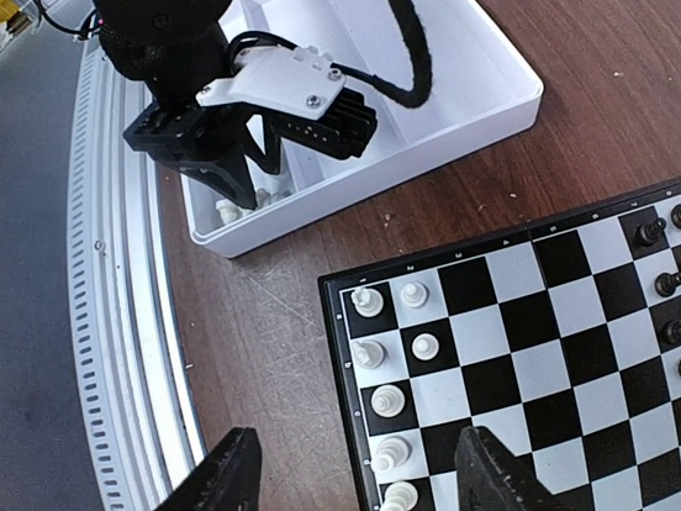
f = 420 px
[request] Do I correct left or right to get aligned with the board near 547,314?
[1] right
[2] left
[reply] 1
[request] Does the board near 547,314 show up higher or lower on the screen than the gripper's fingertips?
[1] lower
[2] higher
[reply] 2
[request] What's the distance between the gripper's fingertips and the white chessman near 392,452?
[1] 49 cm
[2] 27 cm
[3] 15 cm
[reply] 3
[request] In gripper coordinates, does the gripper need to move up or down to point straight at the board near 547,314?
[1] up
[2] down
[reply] 2
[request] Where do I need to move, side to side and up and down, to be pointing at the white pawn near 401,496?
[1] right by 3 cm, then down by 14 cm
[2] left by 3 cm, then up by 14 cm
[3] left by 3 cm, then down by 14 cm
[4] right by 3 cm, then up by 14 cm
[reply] 1
